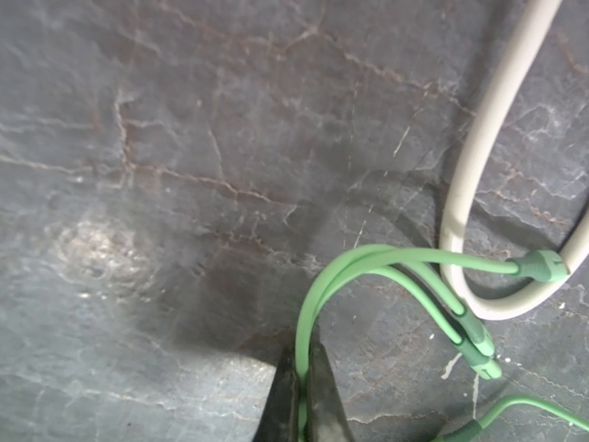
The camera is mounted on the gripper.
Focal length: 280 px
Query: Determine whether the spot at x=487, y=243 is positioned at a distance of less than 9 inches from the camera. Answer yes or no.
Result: Yes
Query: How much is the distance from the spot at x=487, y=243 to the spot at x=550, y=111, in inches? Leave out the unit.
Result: 1.9
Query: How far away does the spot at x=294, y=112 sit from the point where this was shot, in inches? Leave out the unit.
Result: 2.9
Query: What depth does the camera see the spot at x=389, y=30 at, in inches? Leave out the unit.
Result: 2.8
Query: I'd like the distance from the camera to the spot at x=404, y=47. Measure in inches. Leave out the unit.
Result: 2.9
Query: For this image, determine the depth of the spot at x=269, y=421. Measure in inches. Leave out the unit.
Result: 2.7
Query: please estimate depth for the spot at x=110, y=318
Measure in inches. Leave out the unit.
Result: 3.2
